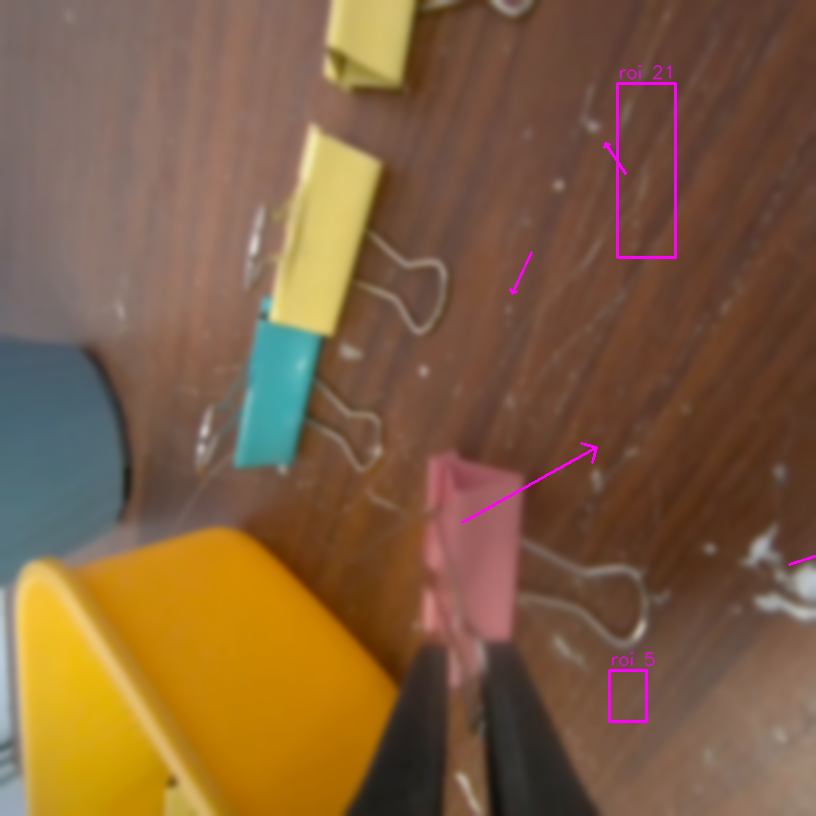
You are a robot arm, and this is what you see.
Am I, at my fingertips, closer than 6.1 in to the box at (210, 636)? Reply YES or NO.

YES

